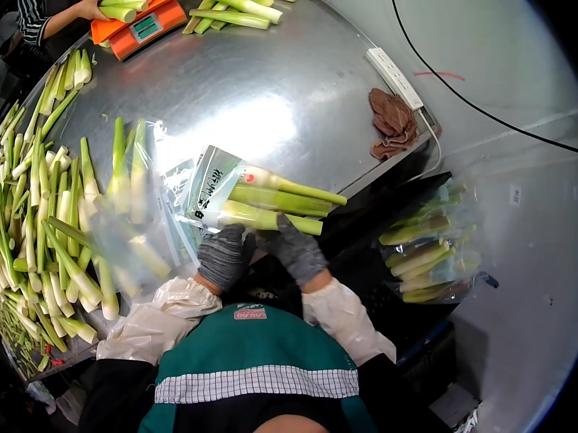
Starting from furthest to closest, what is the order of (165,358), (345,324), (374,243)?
(374,243) > (345,324) > (165,358)

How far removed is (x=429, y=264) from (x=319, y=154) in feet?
1.527

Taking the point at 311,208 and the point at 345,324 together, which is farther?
the point at 311,208

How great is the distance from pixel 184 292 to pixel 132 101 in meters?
0.493

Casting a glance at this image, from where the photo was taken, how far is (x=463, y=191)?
0.480 meters

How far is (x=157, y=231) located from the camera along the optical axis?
40.6cm

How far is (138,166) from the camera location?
1.275ft

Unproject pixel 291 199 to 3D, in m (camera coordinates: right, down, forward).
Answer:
(0.004, -0.030, 0.407)

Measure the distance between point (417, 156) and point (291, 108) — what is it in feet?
1.606

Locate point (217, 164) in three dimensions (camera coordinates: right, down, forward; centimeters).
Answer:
(-13.1, -9.7, 38.7)

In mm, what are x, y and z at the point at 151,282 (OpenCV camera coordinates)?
(-289, 140, 389)

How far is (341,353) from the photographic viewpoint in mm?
241

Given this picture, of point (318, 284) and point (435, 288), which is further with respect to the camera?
point (435, 288)

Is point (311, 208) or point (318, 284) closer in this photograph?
point (318, 284)

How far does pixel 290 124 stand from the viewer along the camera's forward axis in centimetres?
45.8

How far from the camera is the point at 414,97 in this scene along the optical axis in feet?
1.528

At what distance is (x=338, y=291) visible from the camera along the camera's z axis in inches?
13.16

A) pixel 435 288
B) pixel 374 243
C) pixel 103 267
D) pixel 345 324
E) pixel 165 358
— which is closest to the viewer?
pixel 165 358

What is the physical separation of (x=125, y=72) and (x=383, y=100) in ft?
2.334

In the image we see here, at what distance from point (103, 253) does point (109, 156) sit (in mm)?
243

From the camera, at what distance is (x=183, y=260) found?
1.376 ft

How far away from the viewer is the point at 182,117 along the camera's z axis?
42.7 cm

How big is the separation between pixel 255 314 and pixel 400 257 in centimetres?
56.7
